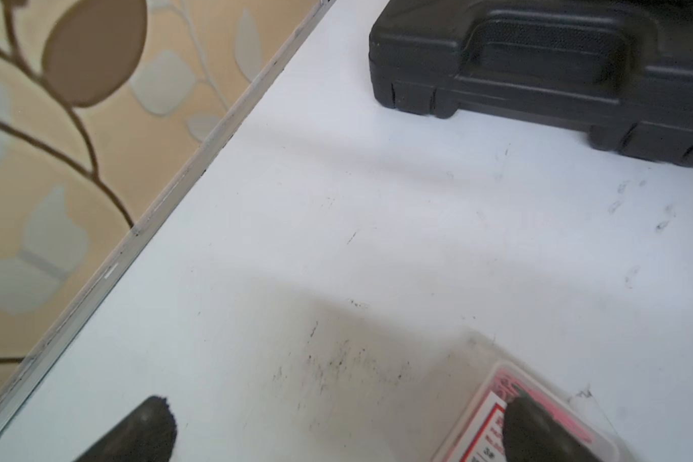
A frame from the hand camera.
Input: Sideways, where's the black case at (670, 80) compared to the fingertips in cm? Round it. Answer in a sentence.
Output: The horizontal offset in the image from the tool tip to the black case is 18 cm right.
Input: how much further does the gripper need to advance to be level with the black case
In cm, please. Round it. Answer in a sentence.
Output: Along where the gripper points, the separation between its tips and the black case is 13 cm.
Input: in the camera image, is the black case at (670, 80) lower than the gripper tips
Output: No.
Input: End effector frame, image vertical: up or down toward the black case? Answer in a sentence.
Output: To face the black case head-on, the arm should shift in its camera frame up.
